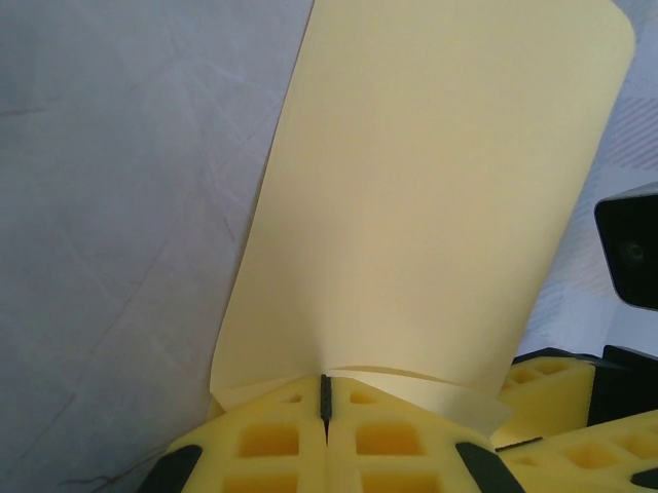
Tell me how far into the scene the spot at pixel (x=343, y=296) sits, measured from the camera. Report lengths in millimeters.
I'd estimate 88 millimeters.
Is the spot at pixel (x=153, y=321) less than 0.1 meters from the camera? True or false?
True.
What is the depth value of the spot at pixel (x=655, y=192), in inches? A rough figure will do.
5 inches, roughly.
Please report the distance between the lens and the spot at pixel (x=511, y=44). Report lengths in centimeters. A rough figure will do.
That's 10 centimeters.
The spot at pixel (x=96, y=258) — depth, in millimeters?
Looks like 52 millimeters.
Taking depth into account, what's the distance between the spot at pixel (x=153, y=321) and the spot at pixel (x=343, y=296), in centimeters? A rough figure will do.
Roughly 4 centimeters in a straight line.
